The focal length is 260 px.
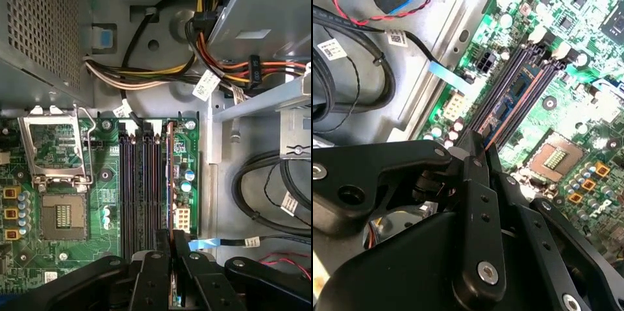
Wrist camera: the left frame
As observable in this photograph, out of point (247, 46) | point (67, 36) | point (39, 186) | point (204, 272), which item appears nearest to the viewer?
point (204, 272)

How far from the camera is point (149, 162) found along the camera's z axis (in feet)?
0.72

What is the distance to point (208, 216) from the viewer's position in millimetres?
239

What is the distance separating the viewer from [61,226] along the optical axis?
0.737 feet

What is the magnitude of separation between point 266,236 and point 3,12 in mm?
236

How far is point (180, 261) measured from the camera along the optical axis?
0.11m

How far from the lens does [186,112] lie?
23.2cm

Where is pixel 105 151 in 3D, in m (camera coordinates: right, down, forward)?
(-0.044, -0.003, 0.222)

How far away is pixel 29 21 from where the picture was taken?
4.38 inches

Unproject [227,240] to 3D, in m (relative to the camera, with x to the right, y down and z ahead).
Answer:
(0.064, 0.076, 0.228)

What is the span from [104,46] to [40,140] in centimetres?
10.0

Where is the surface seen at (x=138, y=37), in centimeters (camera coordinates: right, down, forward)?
(-1.5, -10.4, 22.6)

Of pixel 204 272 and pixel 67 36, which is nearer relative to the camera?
pixel 204 272

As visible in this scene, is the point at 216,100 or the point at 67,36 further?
the point at 216,100

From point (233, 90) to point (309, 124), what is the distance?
0.190 feet

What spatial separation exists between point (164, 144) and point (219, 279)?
14.1 centimetres

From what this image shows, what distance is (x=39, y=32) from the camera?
4.76 inches

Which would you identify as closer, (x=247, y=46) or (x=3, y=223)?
(x=247, y=46)

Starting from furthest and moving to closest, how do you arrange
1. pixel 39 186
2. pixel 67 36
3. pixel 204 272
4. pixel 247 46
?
pixel 39 186 → pixel 247 46 → pixel 67 36 → pixel 204 272

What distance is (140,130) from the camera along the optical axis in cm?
20.8

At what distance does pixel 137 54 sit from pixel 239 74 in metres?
0.09

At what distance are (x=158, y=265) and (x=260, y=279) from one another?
0.129ft

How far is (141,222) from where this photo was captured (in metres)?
0.22
